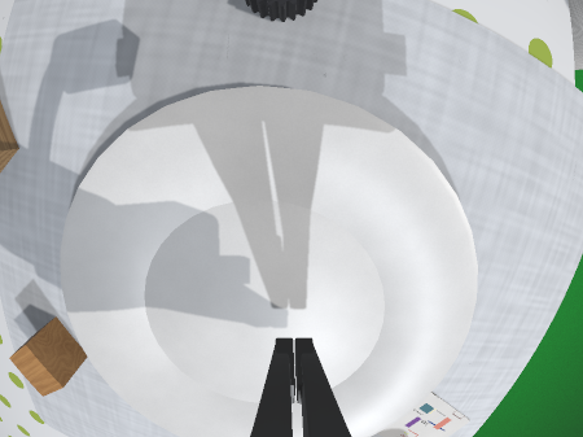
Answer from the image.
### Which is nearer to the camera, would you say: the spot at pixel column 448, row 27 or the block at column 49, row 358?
spot at pixel column 448, row 27

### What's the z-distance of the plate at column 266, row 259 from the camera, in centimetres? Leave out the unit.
14.8

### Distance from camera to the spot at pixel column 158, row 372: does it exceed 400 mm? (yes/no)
no

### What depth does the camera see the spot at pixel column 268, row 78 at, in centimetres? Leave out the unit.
12.9

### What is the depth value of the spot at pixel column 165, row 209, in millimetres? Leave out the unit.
137

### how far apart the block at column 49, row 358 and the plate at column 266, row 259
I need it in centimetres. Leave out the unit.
15.6

